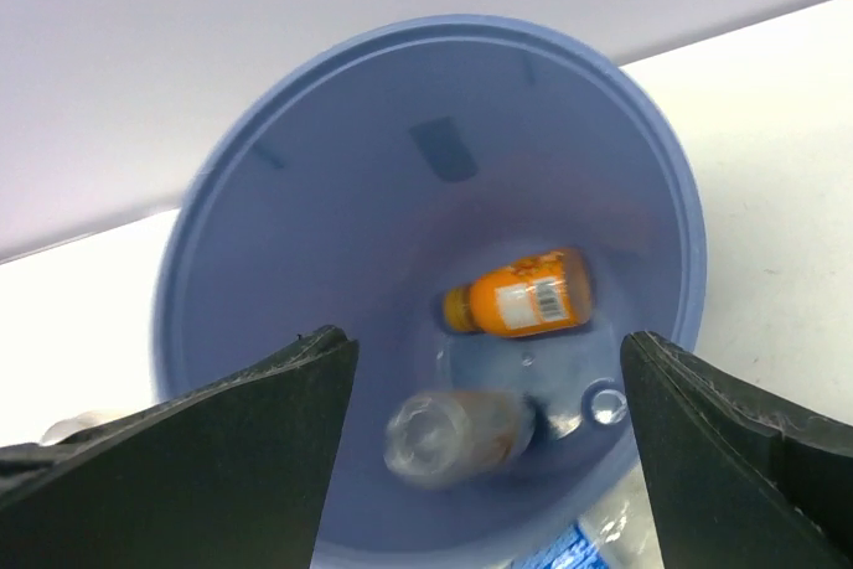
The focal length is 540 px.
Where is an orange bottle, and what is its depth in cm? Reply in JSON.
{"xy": [528, 299], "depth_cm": 40.2}
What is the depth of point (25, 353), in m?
0.64
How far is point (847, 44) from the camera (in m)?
0.49
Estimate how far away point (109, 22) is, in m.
0.41
